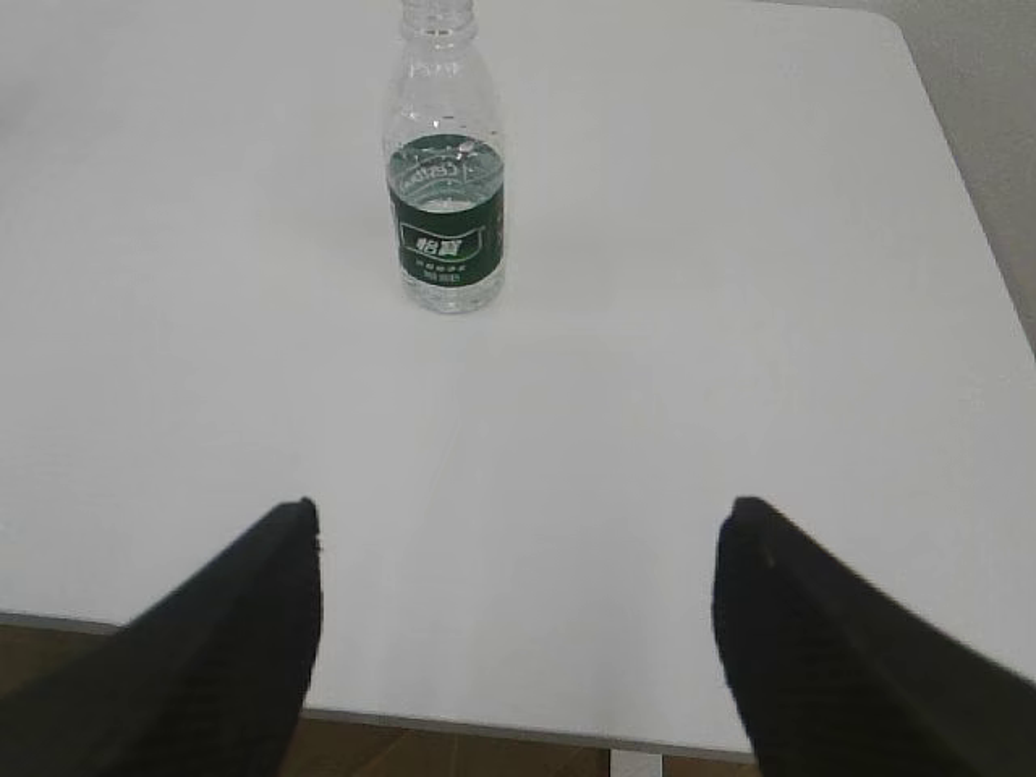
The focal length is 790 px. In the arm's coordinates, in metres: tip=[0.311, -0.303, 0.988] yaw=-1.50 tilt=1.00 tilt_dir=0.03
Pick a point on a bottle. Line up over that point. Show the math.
Bottle: at (444, 133)
Going straight down, the gripper lands at: (467, 745)
Error right in the image ≈ -0.018 m
Error up in the image ≈ 0.246 m
Image right, in the arm's axes = (cos(yaw), sin(yaw)) = (cos(-1.50), sin(-1.50)) = (0.071, -0.997)
Image up, in the arm's axes = (-sin(yaw), cos(yaw)) = (0.997, 0.071)
Move = error right × image right + error up × image up = -0.018 × (0.071, -0.997) + 0.246 × (0.997, 0.071) = (0.244, 0.035) m
Target = tip + move = (0.311, -0.303) + (0.244, 0.035) = (0.555, -0.268) m
Length of the move = √(0.244² + 0.035²) = 0.246 m
Lined up to begin with (within 0.02 m)? 0.246 ≥ 0.02, so no
